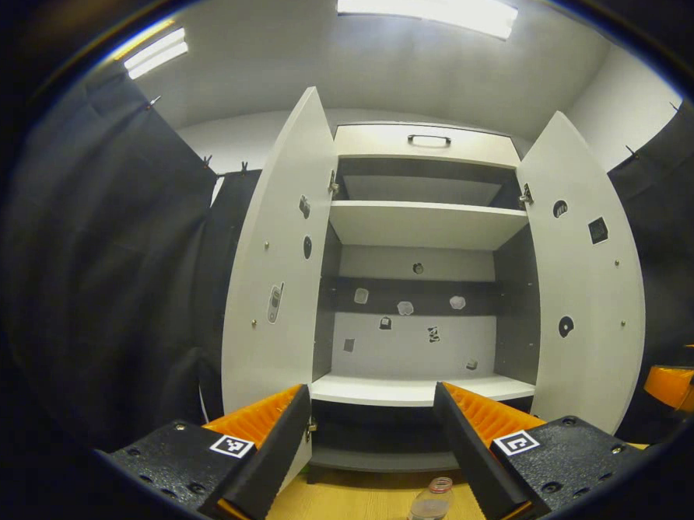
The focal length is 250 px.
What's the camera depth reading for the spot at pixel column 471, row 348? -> Around 0.608 m
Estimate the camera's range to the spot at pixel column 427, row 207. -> Around 0.506 m
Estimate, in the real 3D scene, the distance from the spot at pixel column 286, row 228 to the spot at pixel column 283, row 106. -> Around 2.065 m
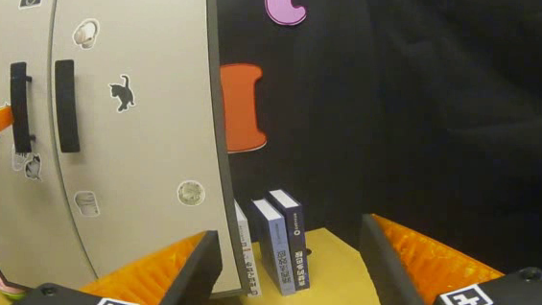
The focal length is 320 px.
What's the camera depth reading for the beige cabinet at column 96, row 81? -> Around 0.419 m
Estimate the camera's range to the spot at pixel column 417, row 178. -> Around 1.064 m
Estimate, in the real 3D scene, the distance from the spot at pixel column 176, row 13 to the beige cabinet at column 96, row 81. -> Around 0.183 m
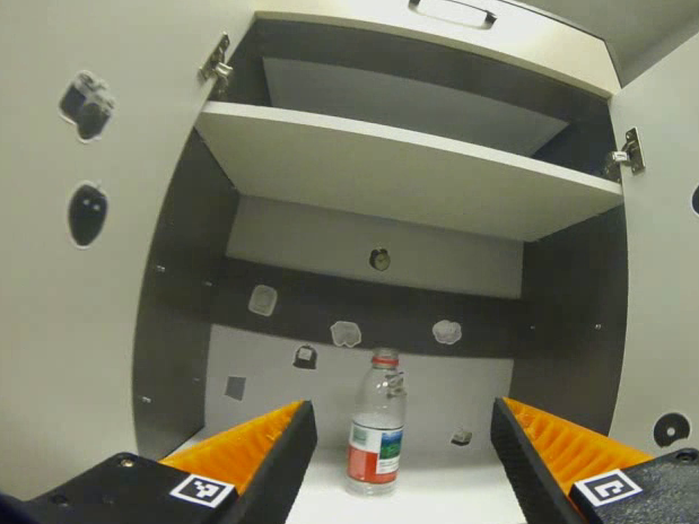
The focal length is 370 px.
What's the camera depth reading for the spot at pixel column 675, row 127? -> Around 0.227 m
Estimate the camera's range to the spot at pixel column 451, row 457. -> Around 0.480 m
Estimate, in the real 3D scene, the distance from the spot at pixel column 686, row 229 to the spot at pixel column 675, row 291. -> Around 0.067 m
